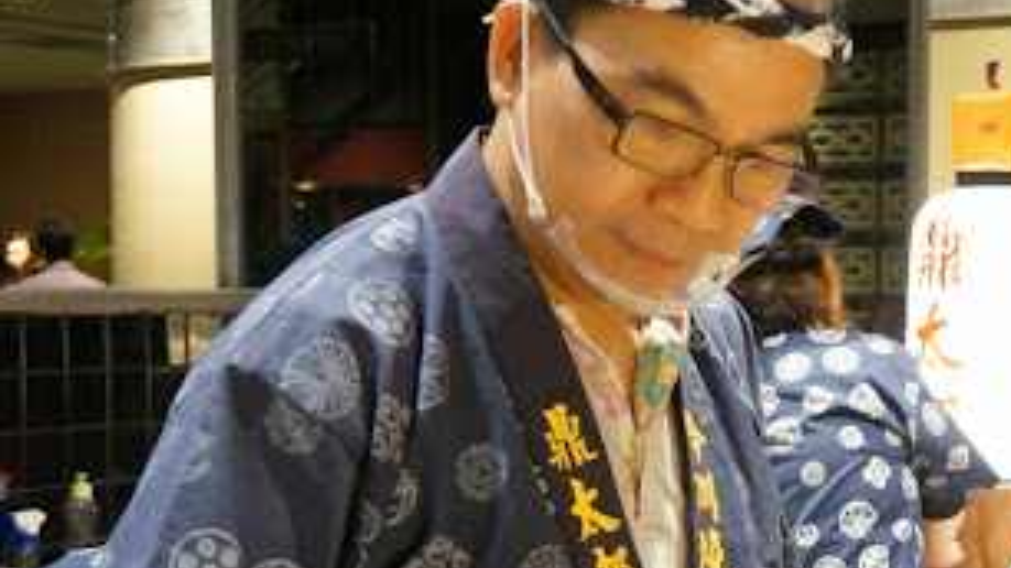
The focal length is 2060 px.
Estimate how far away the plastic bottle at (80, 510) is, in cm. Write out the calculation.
Endpoints: (78, 472), (83, 548)
Physical size: about 16.4 cm
Apparent size = sqrt((83 - 78)^2 + (548 - 472)^2) = 76 px
Distance = focal length * physical size / apparent size = 2060 * 16.4 / 76 = 444.5 cm
